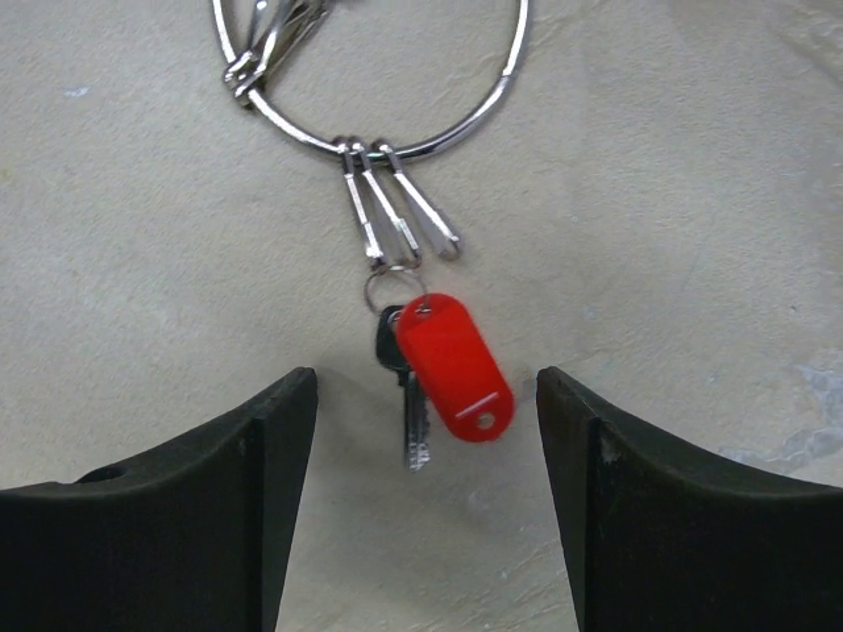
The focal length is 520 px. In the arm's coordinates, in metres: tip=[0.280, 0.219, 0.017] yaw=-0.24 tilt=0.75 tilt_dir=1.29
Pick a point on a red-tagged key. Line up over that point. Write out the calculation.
Red-tagged key: at (452, 365)
Going straight down, the gripper lands at: (426, 375)
Offset right in the picture ≈ 0.008 m
Offset up in the picture ≈ 0.003 m
Picture right, in the arm's axes = (cos(yaw), sin(yaw)) = (cos(-0.24), sin(-0.24)) = (0.971, -0.238)
Picture up, in the arm's axes = (-sin(yaw), cos(yaw)) = (0.238, 0.971)
Move = offset right · picture right + offset up · picture up = 0.008 · (0.971, -0.238) + 0.003 · (0.238, 0.971) = (0.008, 0.001) m
Target = tip + move = (0.280, 0.219) + (0.008, 0.001) = (0.288, 0.220) m
Distance to move = √(0.008² + 0.001²) = 0.008 m
Lined up before moving (within 0.02 m)? 0.008 < 0.02, so yes
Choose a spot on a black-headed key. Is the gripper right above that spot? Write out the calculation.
Black-headed key: at (416, 428)
Going straight down, the gripper lands at: (426, 375)
Offset right in the picture ≈ -0.003 m
Offset up in the picture ≈ -0.017 m
Picture right, in the arm's axes = (cos(yaw), sin(yaw)) = (cos(-0.24), sin(-0.24)) = (0.971, -0.238)
Picture up, in the arm's axes = (-sin(yaw), cos(yaw)) = (0.238, 0.971)
Move = offset right · picture right + offset up · picture up = -0.003 · (0.971, -0.238) + (-0.017) · (0.238, 0.971) = (-0.007, -0.016) m
Target = tip + move = (0.280, 0.219) + (-0.007, -0.016) = (0.273, 0.203) m
Distance to move = √((-0.007)² + (-0.016)²) = 0.017 m
Lined up (within 0.02 m)? 0.017 < 0.02, so yes
